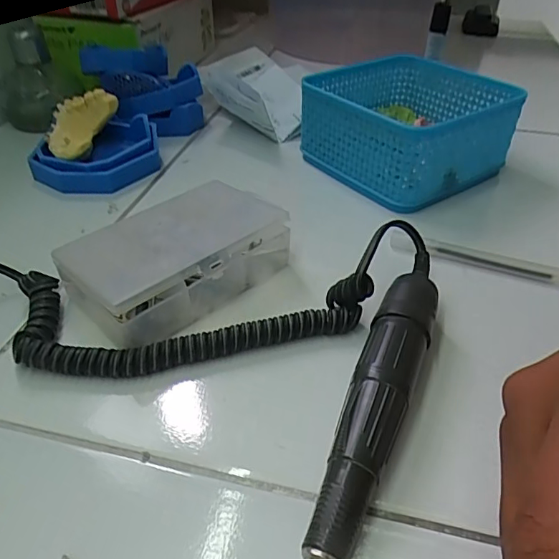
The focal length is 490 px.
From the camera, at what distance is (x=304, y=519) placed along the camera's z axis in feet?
0.618

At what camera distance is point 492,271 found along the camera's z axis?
0.989 feet

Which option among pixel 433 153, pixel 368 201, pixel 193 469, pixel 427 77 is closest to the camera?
pixel 193 469

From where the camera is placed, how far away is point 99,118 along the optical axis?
388 mm

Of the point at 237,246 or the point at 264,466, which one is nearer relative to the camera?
the point at 264,466

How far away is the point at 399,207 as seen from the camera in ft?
1.152

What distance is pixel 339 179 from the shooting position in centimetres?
38.7

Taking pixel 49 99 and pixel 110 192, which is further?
pixel 49 99

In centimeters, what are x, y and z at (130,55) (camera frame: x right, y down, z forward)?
(-12.7, -19.1, 41.9)

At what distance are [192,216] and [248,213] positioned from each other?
0.107ft

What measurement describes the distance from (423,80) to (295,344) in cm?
30.1

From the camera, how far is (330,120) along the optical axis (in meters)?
0.367

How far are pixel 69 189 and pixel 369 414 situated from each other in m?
0.288

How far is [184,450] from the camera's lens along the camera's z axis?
8.29 inches

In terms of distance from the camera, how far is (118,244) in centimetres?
26.8

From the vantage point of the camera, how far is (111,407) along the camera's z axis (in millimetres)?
226

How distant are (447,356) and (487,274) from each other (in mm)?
77

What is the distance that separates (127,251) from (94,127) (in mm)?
182

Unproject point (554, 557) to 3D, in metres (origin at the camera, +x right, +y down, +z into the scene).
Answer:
(0.055, 0.055, 0.098)

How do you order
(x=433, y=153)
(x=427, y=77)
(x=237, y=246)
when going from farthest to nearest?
(x=427, y=77)
(x=433, y=153)
(x=237, y=246)

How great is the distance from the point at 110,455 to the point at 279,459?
0.072m

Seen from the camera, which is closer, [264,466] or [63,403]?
[264,466]

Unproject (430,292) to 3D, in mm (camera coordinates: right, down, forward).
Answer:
(76, 7, 249)
